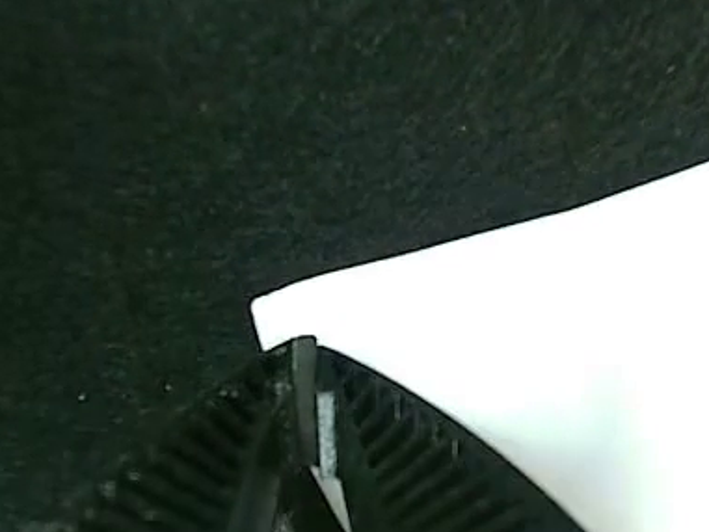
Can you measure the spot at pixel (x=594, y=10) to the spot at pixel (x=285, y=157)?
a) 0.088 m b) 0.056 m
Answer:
b
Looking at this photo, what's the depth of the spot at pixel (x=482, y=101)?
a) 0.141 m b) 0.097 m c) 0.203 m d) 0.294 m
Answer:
a
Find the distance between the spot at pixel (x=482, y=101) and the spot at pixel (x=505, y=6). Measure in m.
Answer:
0.016 m
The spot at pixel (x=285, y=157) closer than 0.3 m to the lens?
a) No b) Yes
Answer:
b
